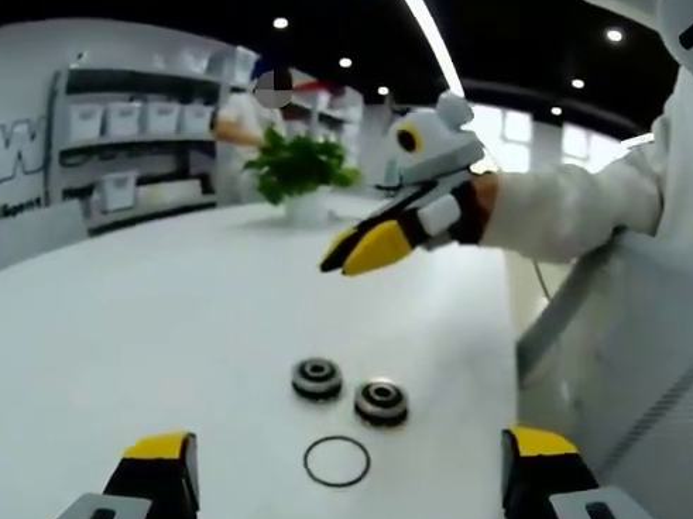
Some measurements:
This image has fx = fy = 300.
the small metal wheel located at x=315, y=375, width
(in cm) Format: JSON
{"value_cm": 3.9}
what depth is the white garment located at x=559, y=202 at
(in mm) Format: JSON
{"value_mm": 229}
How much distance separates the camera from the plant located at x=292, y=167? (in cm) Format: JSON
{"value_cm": 79.7}
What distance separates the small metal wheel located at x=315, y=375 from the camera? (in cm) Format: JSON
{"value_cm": 23.3}
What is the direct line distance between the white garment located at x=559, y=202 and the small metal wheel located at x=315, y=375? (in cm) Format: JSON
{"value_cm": 28.0}
